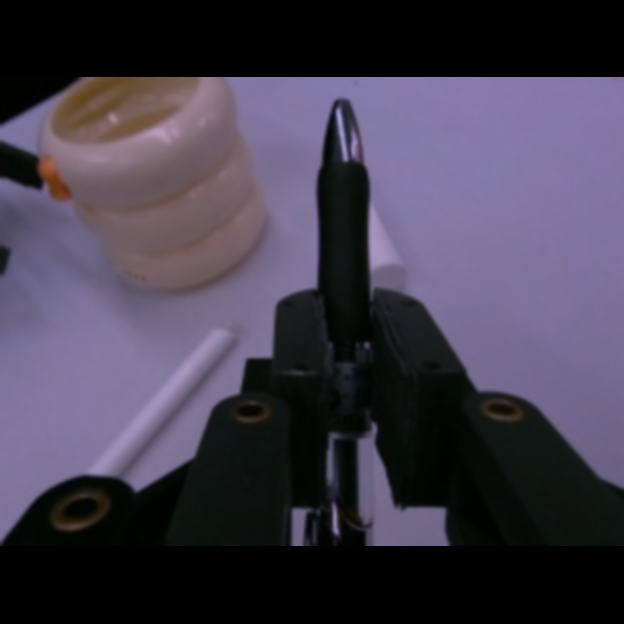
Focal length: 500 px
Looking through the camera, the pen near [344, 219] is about 0.089 m away.
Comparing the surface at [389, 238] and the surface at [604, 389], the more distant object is the surface at [389, 238].
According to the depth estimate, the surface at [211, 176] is 0.245 m from the camera.
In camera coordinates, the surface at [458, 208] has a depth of 0.296 m.
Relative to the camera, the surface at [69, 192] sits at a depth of 0.235 m.
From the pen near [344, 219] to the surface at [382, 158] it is 0.264 m.
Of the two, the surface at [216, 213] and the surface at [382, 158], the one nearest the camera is the surface at [216, 213].
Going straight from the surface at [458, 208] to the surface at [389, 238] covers 0.046 m.
